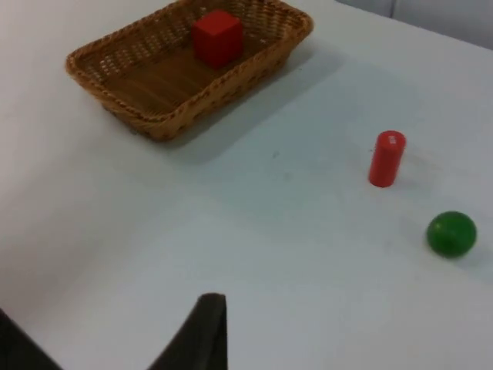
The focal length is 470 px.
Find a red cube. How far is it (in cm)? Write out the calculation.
Position in the image: (216, 36)
Opposite edges: (194, 50), (242, 26)
Size in the image = √((242 − 194)² + (50 − 26)²) = 54 px
True size ≈ 7.4 cm
Depth = focal length × true size ÷ size in the image = 470 × 7.4 ÷ 54 = 64.4 cm
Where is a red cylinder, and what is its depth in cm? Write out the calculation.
Position in the image: (386, 159)
Opposite edges: (377, 186), (395, 130)
Size in the image = √((395 − 377)² + (186 − 130)²) = 59 px
True size ≈ 6.4 cm
Depth = focal length × true size ÷ size in the image = 470 × 6.4 ÷ 59 = 51.0 cm
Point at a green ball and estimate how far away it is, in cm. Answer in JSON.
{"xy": [451, 233], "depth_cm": 43.4}
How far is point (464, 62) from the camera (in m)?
0.666
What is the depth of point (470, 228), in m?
0.434
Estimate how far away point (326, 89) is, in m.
0.639
